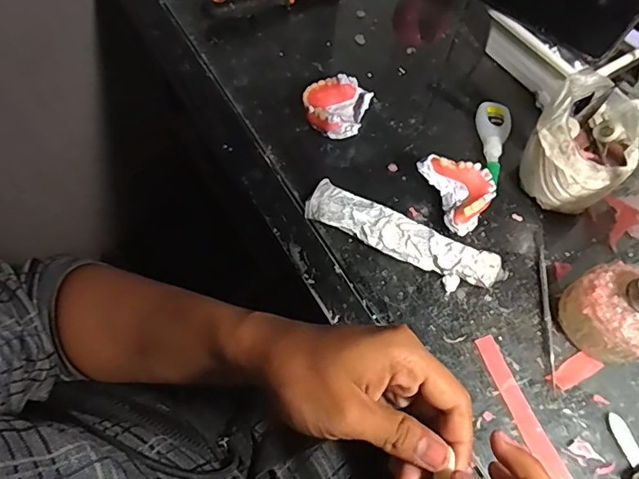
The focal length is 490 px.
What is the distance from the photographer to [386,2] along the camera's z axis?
59.4 cm

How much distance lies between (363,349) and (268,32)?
423 mm

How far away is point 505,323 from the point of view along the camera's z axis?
41.0 cm

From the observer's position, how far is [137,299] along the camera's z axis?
0.360 meters

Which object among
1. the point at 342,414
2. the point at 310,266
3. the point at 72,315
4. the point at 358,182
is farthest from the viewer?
the point at 358,182

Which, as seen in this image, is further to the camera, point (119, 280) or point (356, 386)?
point (119, 280)

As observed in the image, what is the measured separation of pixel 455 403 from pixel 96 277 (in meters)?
0.281

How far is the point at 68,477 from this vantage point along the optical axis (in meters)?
0.261

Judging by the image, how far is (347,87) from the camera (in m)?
0.498

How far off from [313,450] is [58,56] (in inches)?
26.13

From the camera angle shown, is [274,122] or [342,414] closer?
[342,414]

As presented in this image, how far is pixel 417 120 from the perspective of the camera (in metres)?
0.511

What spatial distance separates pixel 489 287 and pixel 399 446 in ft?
0.643

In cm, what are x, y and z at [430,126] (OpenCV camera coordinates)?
(11.5, -11.7, 51.0)

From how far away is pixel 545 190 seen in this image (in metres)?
0.443

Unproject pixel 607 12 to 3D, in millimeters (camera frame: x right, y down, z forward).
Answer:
(272, -214, 465)

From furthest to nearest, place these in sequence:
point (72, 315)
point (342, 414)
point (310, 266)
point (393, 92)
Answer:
1. point (393, 92)
2. point (310, 266)
3. point (72, 315)
4. point (342, 414)

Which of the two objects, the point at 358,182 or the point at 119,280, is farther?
the point at 358,182

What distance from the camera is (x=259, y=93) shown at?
51.6 cm

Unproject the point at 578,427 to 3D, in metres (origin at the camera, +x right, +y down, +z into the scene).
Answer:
(0.196, 0.142, 0.373)

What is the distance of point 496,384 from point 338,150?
25.4 centimetres

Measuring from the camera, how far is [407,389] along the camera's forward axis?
0.278 metres

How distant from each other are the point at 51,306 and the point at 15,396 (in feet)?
0.219
